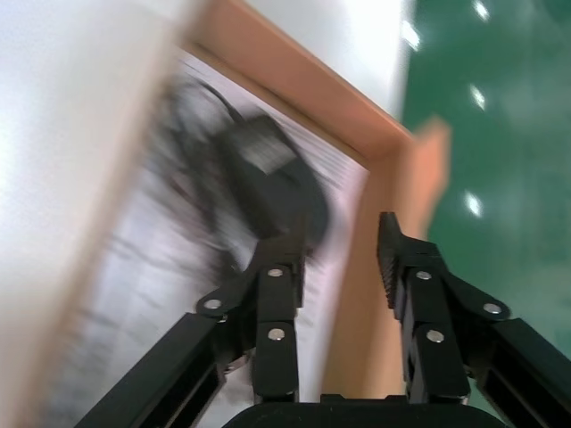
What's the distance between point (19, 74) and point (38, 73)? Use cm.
1.0 cm.
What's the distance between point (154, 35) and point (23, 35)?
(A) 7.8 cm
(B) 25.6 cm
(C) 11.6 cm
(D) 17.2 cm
A
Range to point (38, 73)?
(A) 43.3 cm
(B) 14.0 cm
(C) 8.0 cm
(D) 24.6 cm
D
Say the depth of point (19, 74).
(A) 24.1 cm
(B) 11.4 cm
A
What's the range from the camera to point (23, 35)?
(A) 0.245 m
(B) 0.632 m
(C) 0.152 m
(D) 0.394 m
A
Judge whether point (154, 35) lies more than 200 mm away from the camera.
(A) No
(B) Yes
B
